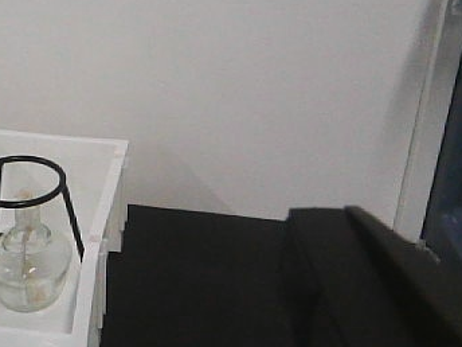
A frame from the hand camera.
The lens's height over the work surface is 0.423 meters.
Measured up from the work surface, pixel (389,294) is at 0.363 meters.
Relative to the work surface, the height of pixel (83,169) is 0.080 meters.
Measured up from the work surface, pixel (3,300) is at 0.027 meters.
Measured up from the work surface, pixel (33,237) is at 0.071 meters.
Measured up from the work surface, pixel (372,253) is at 0.364 meters.
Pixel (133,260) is 0.000 meters above the work surface.
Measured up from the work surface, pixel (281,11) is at 0.241 meters.
